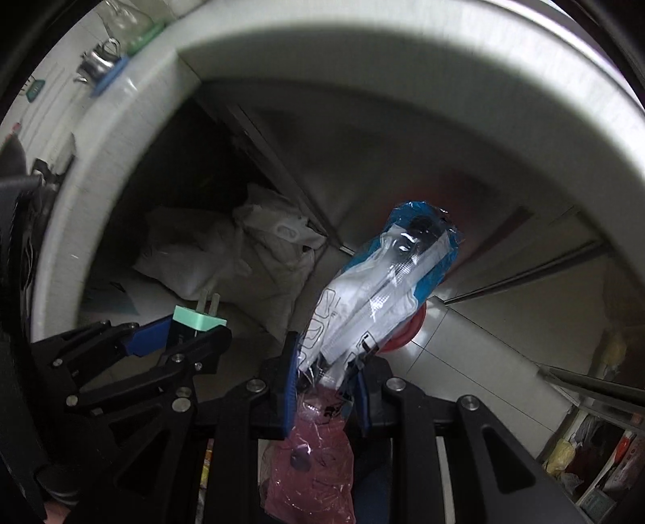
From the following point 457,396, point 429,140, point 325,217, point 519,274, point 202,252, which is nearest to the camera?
point 429,140

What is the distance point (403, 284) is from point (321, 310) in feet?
0.122

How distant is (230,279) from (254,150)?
0.274 metres

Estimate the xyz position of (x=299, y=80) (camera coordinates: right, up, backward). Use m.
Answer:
(-0.015, 0.121, -0.114)

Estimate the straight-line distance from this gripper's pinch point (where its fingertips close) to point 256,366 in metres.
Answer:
0.665

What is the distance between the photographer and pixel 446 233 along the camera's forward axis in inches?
4.36

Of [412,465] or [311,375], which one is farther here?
[311,375]

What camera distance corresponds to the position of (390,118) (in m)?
0.118

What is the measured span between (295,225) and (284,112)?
0.412m

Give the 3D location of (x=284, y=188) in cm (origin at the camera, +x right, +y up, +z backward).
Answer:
(-7.6, 17.0, -44.9)

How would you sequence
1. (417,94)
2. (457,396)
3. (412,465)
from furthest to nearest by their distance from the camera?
1. (457,396)
2. (417,94)
3. (412,465)

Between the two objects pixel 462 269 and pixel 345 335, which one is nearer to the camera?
pixel 345 335

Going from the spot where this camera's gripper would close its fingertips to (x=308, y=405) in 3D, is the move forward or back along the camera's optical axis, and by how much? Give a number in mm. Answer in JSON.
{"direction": "back", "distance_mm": 32}

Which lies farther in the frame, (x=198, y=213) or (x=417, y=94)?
(x=198, y=213)

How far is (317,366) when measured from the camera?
9.7cm

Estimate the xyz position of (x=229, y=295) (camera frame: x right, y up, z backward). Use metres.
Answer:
(-0.217, -0.043, -0.534)

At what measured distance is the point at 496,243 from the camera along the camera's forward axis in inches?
7.13

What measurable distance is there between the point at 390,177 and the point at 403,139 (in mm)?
66

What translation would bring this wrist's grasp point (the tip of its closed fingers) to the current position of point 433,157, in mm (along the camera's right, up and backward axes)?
(69, 113, -3)

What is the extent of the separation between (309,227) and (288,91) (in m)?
0.488

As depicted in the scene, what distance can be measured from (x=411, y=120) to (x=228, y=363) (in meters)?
0.619

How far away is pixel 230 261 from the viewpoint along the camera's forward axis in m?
0.470

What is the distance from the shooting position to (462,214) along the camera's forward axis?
0.178 meters

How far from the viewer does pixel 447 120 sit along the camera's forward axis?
0.296 ft

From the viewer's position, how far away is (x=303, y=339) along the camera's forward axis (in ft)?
0.345

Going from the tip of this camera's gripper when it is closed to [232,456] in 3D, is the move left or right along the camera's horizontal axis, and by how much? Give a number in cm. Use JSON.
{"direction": "left", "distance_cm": 2.4}

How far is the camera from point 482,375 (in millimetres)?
622
